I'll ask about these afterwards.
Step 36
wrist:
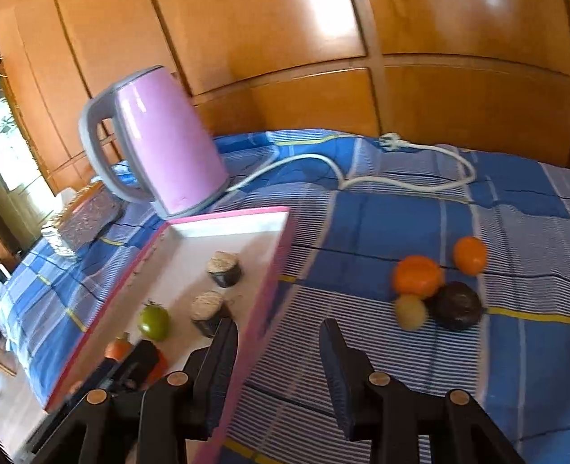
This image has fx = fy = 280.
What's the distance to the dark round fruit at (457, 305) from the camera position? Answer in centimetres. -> 17.7 centimeters
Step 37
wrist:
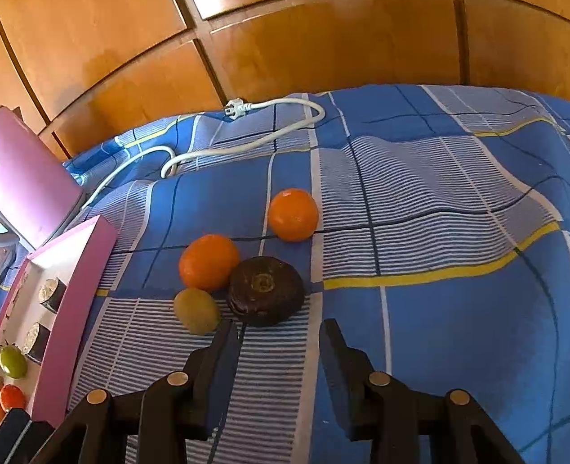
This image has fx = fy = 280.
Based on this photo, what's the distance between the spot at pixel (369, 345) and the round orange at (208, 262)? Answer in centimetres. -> 10.2 centimeters
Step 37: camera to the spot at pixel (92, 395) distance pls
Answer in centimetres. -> 5.8 centimeters
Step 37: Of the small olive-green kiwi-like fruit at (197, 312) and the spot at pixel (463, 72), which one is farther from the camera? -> The spot at pixel (463, 72)
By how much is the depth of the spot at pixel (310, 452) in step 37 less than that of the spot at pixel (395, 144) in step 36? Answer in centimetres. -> 33.8 centimeters
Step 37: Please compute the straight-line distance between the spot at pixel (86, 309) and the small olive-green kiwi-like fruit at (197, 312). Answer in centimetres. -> 12.8 centimeters
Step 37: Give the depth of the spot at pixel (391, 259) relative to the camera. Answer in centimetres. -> 16.1 centimeters
